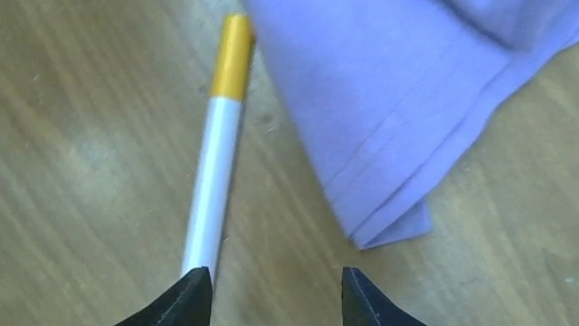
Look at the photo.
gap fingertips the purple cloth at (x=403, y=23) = 95mm
